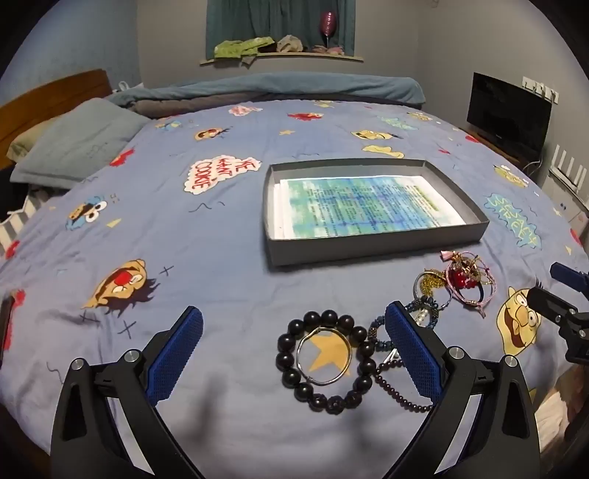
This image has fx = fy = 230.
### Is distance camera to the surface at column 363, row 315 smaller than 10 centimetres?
no

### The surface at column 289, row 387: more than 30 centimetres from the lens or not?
no

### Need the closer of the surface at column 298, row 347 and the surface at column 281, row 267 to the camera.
the surface at column 298, row 347

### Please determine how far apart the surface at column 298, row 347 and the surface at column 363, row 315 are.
6.5 centimetres

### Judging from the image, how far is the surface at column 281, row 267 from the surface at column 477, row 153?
77.8 centimetres

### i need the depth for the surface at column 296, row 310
19.9 centimetres

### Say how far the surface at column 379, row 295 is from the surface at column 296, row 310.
8.2 centimetres

